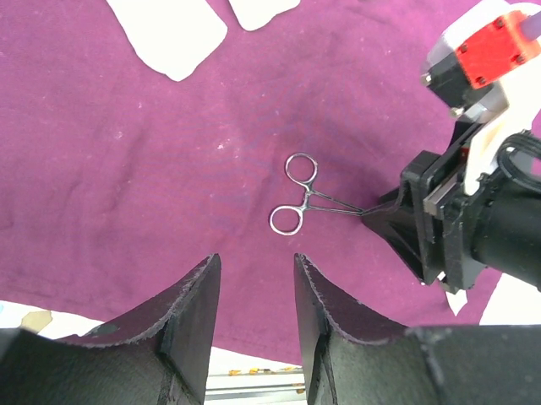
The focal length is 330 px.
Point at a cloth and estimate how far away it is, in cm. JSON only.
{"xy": [139, 173], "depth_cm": 21.7}
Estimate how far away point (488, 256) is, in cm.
17.5
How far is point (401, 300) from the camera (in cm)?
32.0
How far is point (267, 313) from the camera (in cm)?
26.9
